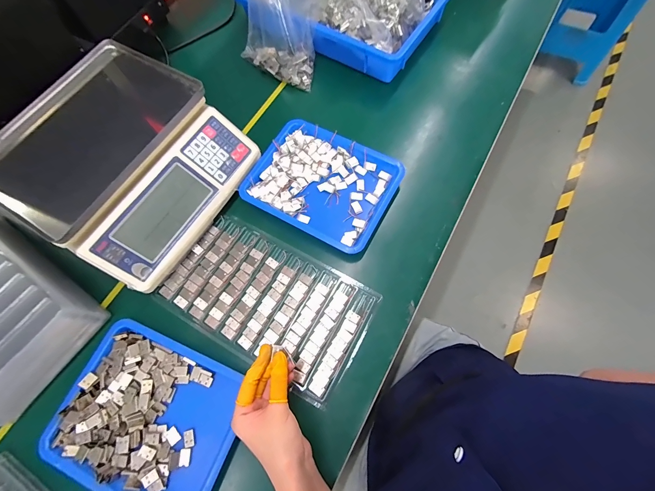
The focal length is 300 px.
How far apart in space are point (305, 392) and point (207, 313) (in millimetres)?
172

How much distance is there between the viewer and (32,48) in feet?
2.036

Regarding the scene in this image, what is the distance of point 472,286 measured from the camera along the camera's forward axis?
1.151 meters

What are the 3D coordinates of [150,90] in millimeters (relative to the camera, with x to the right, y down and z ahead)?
(-398, -347, 662)

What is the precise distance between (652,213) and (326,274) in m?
1.670

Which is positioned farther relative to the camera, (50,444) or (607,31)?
(607,31)

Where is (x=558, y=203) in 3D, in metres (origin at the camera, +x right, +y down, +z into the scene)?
(1.004, -0.184, 1.281)

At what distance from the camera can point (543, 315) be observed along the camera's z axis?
4.775ft

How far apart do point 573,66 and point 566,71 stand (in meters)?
0.032

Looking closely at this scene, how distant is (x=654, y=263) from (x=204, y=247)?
1.754 m

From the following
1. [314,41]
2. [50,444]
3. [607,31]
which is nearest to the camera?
[50,444]

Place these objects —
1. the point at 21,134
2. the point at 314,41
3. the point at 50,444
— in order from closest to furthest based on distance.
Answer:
1. the point at 50,444
2. the point at 21,134
3. the point at 314,41

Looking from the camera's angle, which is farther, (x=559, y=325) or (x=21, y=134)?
(x=559, y=325)

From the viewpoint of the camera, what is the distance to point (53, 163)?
592 mm

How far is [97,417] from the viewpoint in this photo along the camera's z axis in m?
0.369

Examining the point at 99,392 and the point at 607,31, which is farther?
the point at 607,31

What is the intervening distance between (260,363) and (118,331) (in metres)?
0.212

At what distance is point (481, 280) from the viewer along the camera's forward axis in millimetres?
1154

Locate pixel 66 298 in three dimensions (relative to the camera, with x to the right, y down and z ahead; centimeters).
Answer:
(-32.5, 6.7, 36.8)

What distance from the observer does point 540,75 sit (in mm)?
1551

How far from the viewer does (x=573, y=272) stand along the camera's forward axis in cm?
137.0

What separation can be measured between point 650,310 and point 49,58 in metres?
2.157

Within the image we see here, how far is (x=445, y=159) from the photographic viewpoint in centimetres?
49.9
